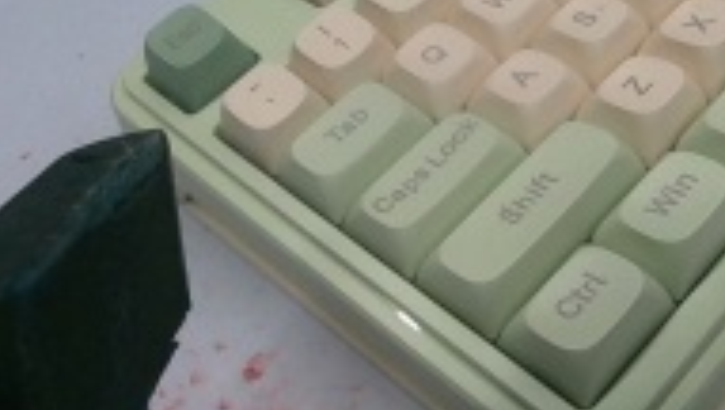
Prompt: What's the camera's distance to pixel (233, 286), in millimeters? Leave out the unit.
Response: 182

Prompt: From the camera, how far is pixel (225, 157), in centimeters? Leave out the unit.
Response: 16.8

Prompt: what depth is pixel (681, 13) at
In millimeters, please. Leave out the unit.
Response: 151

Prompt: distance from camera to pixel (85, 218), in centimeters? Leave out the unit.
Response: 8.6

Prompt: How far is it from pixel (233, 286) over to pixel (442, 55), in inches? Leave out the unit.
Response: 2.7

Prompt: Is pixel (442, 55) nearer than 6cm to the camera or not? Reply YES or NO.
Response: NO

